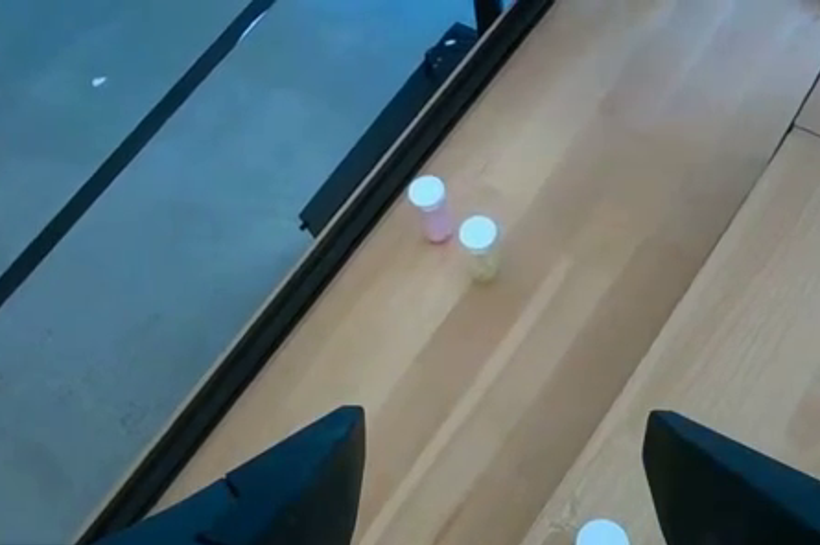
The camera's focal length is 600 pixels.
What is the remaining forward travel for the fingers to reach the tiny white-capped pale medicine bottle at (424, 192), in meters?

around 0.352 meters

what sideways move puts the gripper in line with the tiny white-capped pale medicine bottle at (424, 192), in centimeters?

left: 3.2 centimeters

